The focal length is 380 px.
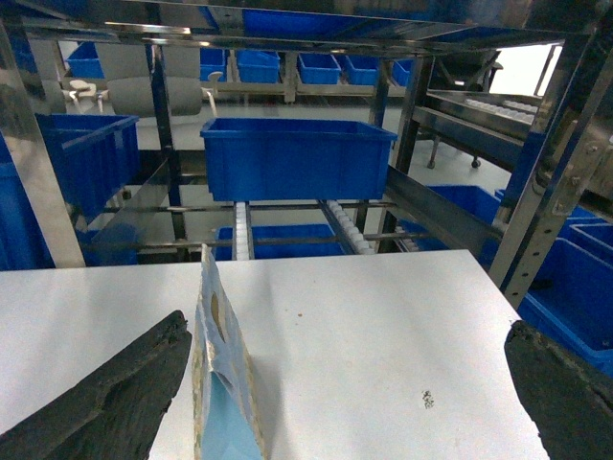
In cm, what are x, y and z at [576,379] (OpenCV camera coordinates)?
(5.3, 2.8, 7.7)

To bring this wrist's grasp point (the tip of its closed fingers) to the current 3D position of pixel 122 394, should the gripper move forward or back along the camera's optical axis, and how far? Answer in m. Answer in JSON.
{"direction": "back", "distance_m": 0.030}

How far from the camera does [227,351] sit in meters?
0.25

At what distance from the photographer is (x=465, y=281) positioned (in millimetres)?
546

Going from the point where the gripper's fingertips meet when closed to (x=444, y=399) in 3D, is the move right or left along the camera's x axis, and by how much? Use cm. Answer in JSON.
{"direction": "right", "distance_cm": 12.3}

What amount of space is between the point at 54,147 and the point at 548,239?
2.470 ft

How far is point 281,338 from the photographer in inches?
16.99

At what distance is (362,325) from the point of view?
45.8 centimetres

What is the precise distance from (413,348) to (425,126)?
86.8 cm

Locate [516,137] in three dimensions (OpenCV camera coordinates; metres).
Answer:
(0.425, -0.212, 0.797)

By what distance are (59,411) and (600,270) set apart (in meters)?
1.31

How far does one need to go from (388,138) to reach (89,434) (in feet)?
3.14

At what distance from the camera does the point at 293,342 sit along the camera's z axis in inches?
16.88

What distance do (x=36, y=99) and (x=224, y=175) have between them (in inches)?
21.07

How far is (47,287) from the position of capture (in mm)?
473

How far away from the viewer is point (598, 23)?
1.460 feet

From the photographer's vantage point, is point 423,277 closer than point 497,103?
Yes

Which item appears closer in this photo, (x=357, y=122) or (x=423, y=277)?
(x=423, y=277)

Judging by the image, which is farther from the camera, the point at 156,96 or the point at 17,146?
the point at 156,96

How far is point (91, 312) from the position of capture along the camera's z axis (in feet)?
1.47

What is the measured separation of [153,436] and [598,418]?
0.302 feet

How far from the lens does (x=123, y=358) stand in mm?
78

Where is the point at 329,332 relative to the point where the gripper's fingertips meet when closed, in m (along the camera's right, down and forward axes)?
(0.010, 0.086, 0.344)

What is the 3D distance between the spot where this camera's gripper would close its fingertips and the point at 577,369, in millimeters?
51

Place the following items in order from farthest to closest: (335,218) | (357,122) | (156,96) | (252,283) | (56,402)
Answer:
(357,122)
(156,96)
(335,218)
(252,283)
(56,402)

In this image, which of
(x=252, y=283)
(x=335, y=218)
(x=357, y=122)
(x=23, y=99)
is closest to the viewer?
(x=23, y=99)

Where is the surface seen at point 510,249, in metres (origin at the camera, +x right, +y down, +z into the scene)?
(0.324, 0.018, 0.630)
